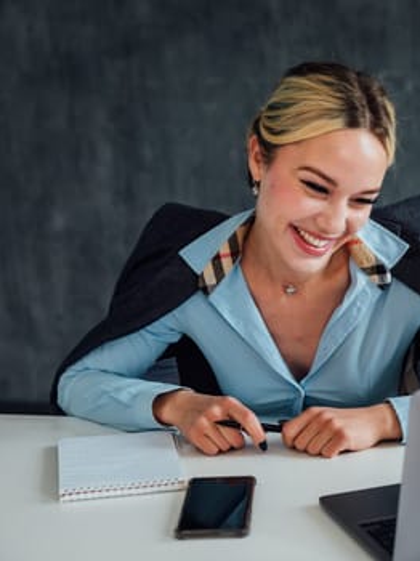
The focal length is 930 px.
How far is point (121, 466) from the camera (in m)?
1.366
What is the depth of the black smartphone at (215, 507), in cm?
122.7
